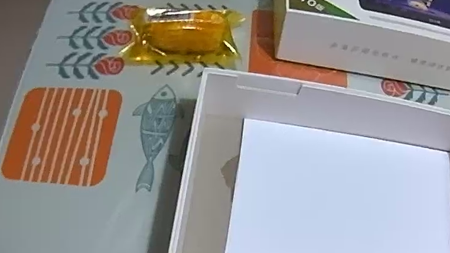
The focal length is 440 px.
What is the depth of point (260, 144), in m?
0.375
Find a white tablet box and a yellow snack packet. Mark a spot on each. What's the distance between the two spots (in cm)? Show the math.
White tablet box: pixel (233, 98), depth ≈ 36.3 cm
Yellow snack packet: pixel (164, 34), depth ≈ 40.6 cm
Gap in the image plane ≈ 9.3 cm
Depth gap = 40.6 - 36.3 = 4.3 cm
Straight-line distance = √(gap in the image plane² + depth gap²) = √(9.3² + 4.3²) = 10.2 cm
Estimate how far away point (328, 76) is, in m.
0.417
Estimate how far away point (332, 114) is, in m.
0.360
